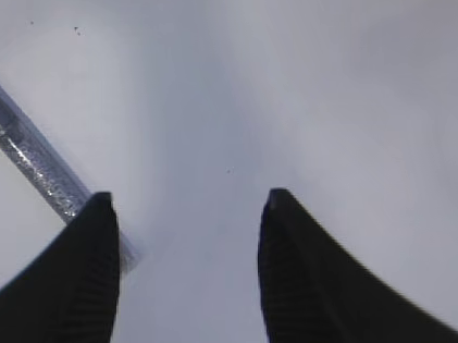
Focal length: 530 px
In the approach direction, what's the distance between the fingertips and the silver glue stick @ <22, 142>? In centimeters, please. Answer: 11cm
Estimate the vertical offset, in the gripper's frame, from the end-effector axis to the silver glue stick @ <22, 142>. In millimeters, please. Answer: down by 46mm
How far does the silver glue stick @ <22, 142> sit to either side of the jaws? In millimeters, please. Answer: left by 73mm
